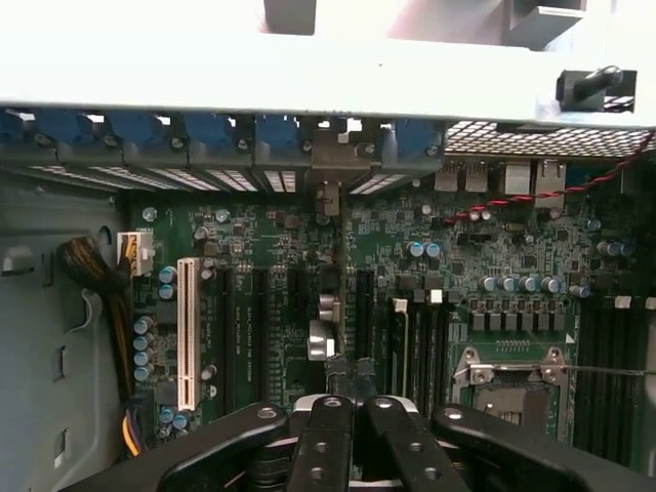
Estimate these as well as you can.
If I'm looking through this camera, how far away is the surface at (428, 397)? 9.7 inches, roughly.
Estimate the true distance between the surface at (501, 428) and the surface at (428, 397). That's roughly 6.4 inches.
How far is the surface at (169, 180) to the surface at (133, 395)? Just about 5.2 inches.
